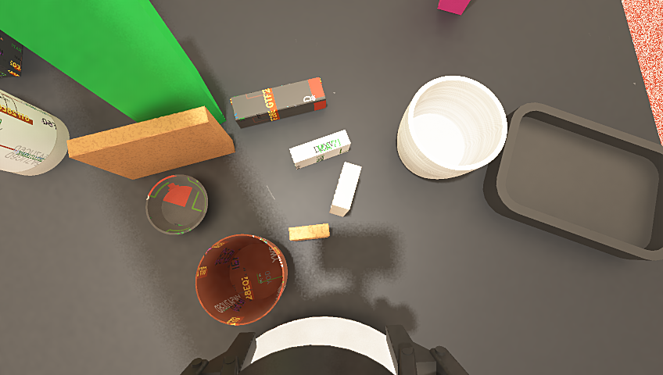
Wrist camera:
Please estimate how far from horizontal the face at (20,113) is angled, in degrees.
Roughly 90°.
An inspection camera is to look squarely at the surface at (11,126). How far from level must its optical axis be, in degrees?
Roughly 0°.
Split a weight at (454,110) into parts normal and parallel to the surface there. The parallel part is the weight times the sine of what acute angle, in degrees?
Roughly 81°.
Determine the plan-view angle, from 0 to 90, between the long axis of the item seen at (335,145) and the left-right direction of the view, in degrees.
Roughly 21°.
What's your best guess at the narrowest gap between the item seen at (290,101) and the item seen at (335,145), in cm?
Roughly 3.8 cm.
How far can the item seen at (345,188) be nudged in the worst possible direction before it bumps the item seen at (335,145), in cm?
Roughly 2.4 cm.
